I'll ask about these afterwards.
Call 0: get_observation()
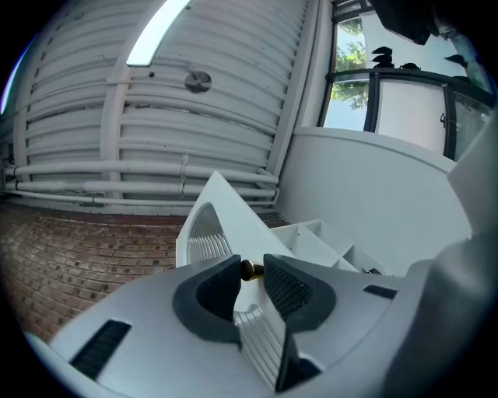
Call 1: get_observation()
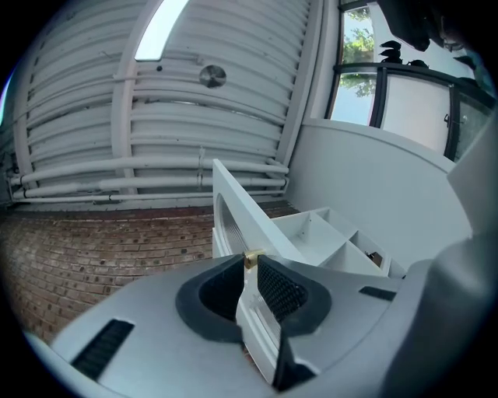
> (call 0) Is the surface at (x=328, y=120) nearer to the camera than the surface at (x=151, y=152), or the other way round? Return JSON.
{"answer": "surface at (x=151, y=152)"}
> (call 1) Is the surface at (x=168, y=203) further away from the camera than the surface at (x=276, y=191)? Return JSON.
{"answer": false}
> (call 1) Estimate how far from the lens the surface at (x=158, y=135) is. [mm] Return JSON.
{"answer_mm": 918}
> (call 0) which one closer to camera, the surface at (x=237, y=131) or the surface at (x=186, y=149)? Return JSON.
{"answer": "surface at (x=186, y=149)"}
